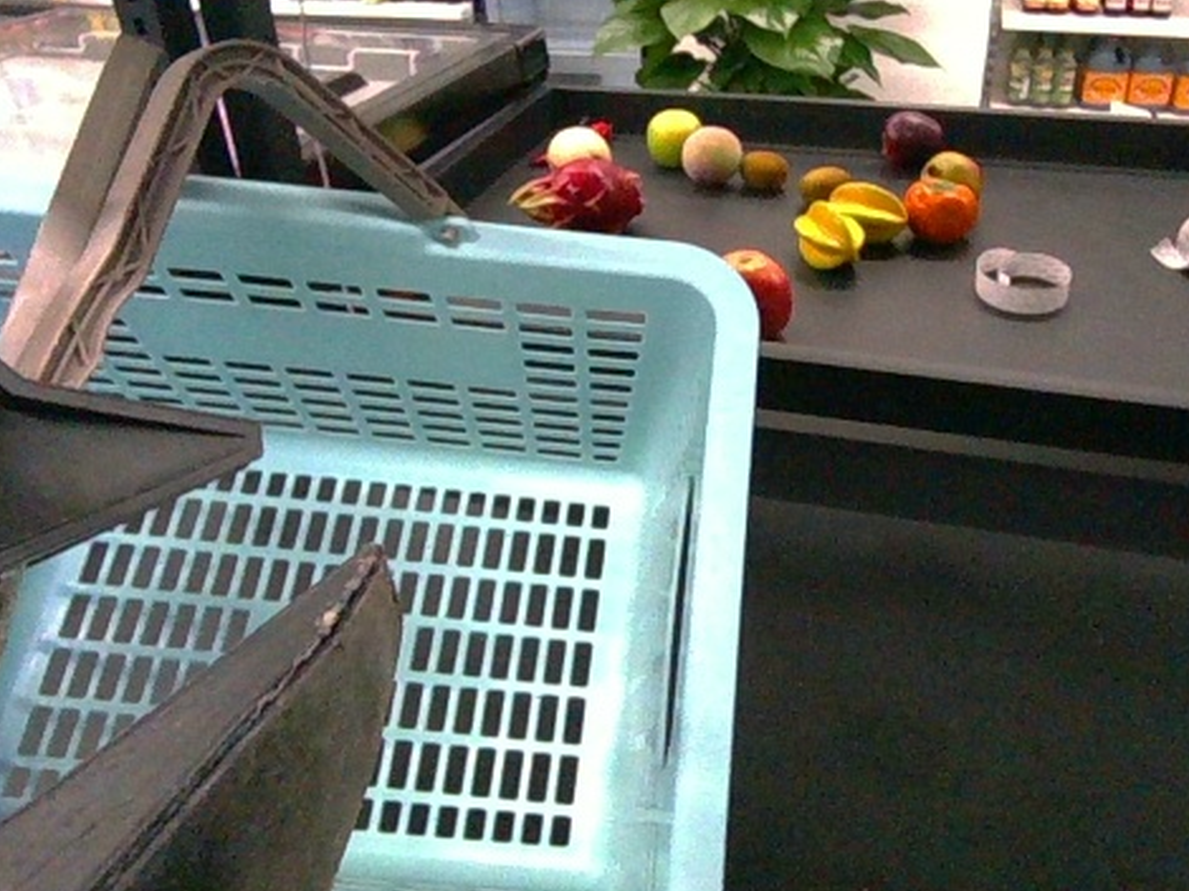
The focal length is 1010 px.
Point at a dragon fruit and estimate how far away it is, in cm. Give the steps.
Position in the image: (590, 193)
Edge pixels: (520, 187), (641, 198)
Span in pixels = √((641 − 520)² + (198 − 187)²) = 121 px
Actual span ≈ 14.3 cm
Depth = focal length × actual span ÷ span in pixels = 1010 × 14.3 ÷ 121 = 119.4 cm
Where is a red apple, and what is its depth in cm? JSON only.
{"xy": [775, 282], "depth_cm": 98.4}
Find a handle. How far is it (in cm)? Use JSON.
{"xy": [74, 292], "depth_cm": 27.8}
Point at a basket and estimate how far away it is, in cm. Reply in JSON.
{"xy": [507, 406], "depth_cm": 49.1}
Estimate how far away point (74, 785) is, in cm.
6.8
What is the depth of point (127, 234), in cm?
29.3
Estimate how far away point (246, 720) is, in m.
0.07
